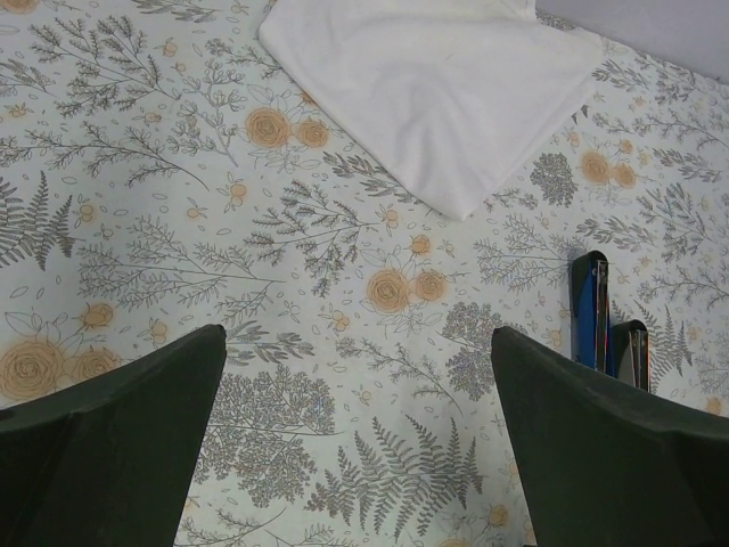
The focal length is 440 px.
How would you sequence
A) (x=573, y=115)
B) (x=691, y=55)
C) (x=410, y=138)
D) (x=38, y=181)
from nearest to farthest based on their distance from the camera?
(x=38, y=181), (x=410, y=138), (x=573, y=115), (x=691, y=55)

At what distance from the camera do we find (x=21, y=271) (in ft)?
1.063

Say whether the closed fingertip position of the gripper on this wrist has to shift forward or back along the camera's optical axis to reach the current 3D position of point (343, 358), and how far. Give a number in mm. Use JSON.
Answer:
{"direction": "forward", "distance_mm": 228}

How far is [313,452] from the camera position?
0.356 metres

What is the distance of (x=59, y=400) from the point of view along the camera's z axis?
0.283 ft

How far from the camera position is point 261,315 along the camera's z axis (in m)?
0.365

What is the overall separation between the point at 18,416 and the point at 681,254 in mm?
605

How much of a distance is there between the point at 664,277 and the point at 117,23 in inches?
23.70

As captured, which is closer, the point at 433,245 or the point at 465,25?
the point at 433,245

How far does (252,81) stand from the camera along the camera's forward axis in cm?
40.1

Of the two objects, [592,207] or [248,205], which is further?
[592,207]

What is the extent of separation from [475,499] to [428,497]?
44 mm

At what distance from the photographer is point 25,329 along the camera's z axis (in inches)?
12.52

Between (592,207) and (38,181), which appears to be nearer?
(38,181)

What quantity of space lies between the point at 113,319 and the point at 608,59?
60.4 cm

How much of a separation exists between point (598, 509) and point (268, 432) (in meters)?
0.303

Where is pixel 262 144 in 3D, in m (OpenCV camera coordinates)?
(-0.093, -0.120, 0.392)

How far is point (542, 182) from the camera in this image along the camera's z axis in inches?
18.48

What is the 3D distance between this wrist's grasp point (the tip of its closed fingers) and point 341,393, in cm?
23.5

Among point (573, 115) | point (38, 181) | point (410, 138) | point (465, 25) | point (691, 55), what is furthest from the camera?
point (691, 55)

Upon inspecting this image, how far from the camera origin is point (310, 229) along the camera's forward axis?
39.0cm

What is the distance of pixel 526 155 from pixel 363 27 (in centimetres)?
20.8

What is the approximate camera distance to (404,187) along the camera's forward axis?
42.1 centimetres

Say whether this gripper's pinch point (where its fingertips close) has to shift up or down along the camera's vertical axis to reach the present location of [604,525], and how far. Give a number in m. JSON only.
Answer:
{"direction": "down", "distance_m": 0.027}

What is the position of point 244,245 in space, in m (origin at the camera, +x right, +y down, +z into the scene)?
(-0.103, -0.028, 0.372)

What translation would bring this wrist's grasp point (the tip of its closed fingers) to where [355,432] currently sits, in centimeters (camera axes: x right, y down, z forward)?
(-0.6, 10.9, 21.9)

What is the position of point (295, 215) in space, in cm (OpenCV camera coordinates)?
(-6.3, -5.6, 38.8)
